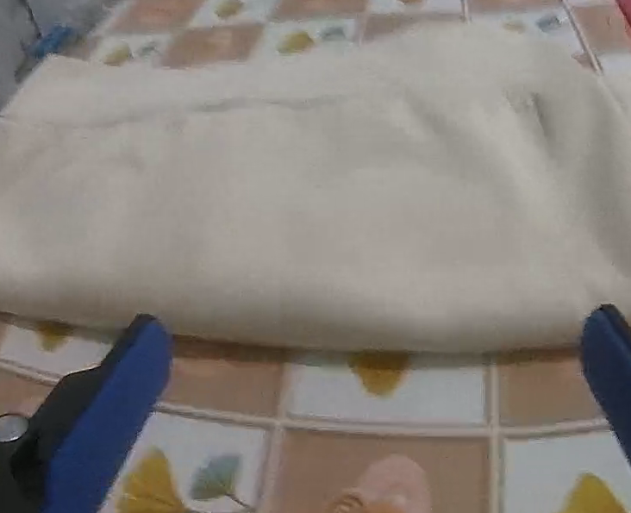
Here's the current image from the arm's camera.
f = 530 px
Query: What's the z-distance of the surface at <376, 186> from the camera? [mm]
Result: 273
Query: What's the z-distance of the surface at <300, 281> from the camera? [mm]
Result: 248
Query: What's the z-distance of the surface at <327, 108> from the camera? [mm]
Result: 308
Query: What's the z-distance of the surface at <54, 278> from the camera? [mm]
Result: 283
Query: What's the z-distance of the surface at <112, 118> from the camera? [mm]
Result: 366
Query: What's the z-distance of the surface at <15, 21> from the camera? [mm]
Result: 1592
